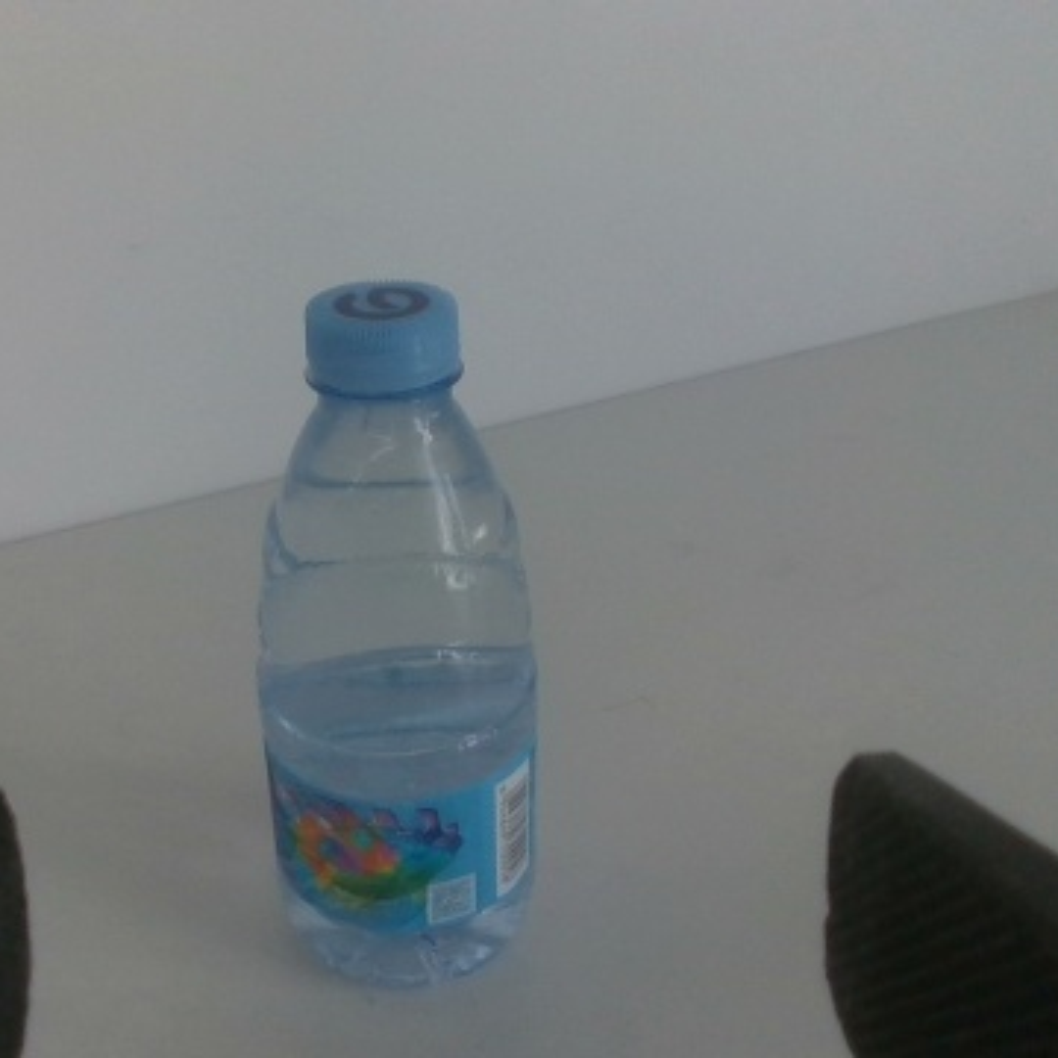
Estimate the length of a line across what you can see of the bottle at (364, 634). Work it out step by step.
True size ≈ 6.3 cm
Edges: (260, 634), (530, 634)
Size in the image = 530 - 260 = 270 px
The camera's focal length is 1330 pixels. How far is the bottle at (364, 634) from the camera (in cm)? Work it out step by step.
Depth = focal length × true size / size in the image = 1330 × 6.3 / 270 = 31.0 cm
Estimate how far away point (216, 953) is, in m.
0.346
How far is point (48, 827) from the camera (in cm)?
39.5
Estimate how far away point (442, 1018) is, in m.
0.324
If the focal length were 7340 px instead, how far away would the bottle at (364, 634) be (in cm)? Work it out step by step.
Depth = focal length × true size / size in the image = 7340 × 6.3 / 270 = 171.3 cm
